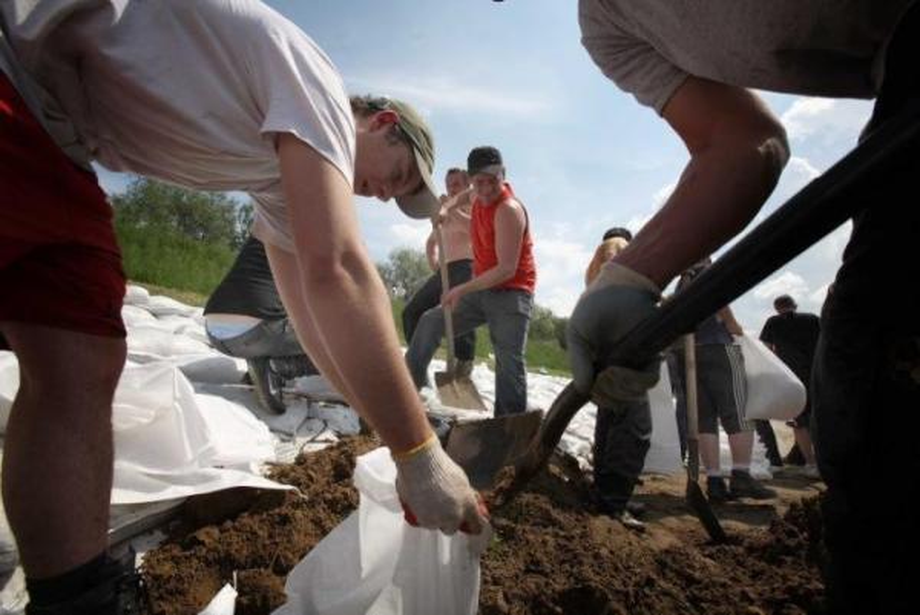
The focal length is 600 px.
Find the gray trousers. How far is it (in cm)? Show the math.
Location: (500, 335)
Edge pixels: (416, 327), (523, 350)
Size in pixels = sqrt((523 - 416)^2 + (350 - 327)^2) = 109 px
Physical size: about 51.9 cm
Distance = focal length * physical size / size in pixels = 600 * 51.9 / 109 = 285.7 cm
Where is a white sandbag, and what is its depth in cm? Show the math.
Location: (180, 439)
Edge pixels: (112, 417), (282, 486)
Size in pixels = sqrt((282 - 112)^2 + (486 - 417)^2) = 183 px
Physical size: about 52.0 cm
Distance = focal length * physical size / size in pixels = 600 * 52.0 / 183 = 170.5 cm
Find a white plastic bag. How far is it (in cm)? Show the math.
Location: (768, 384)
Edge pixels: (744, 336), (788, 419)
Size in pixels = sqrt((788 - 744)^2 + (419 - 336)^2) = 94 px
Physical size: about 42.4 cm
Distance = focal length * physical size / size in pixels = 600 * 42.4 / 94 = 270.6 cm
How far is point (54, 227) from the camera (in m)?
1.020
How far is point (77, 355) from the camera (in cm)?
108.9
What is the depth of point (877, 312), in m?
0.847
